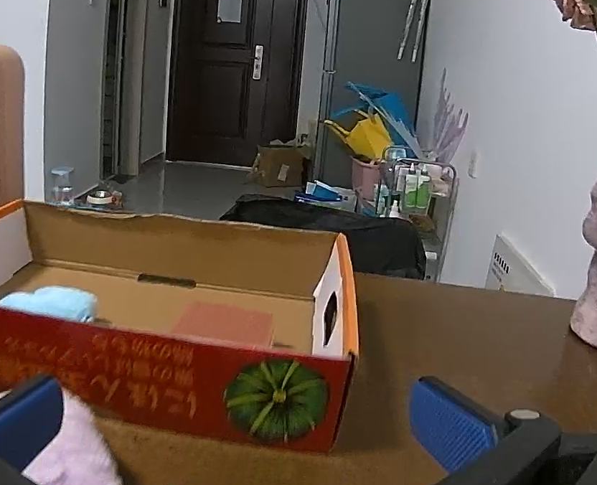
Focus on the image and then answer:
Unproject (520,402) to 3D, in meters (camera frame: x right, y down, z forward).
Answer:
(0.175, 0.121, 0.376)

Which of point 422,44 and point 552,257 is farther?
point 422,44

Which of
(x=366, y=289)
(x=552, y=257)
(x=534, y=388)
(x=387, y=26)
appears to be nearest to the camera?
(x=534, y=388)

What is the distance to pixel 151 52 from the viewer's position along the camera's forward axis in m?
3.99

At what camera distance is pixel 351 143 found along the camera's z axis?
104.45 inches

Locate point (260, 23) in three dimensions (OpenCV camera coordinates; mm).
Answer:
(-305, -1938, 4439)

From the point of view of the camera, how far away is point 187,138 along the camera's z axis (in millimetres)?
4772

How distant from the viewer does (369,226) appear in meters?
1.22

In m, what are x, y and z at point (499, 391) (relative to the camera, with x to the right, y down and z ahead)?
(0.161, 0.115, 0.389)

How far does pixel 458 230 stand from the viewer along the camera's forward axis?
1.89m

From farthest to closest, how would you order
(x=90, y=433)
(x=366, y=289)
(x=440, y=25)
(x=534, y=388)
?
(x=440, y=25), (x=366, y=289), (x=534, y=388), (x=90, y=433)

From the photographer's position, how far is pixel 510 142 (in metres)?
1.44

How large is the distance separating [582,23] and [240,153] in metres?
4.47

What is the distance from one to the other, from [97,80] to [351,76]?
1.62 m

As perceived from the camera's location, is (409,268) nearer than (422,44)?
Yes

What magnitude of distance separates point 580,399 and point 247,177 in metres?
4.21

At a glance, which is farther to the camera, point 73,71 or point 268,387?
point 73,71

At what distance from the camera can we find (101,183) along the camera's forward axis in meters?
3.49

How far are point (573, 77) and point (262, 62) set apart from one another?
3.83m

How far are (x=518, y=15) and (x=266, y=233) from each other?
129.3cm

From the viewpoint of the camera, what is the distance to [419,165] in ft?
6.28

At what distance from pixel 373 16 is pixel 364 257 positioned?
6.614 feet

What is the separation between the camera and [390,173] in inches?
77.85
